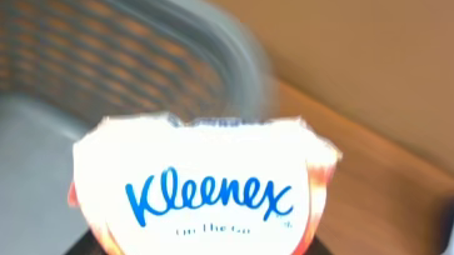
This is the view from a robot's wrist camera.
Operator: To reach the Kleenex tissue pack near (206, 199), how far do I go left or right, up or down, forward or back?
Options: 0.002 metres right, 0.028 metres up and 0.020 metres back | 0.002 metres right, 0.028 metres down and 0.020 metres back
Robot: 0.002 metres right, 0.028 metres up and 0.020 metres back
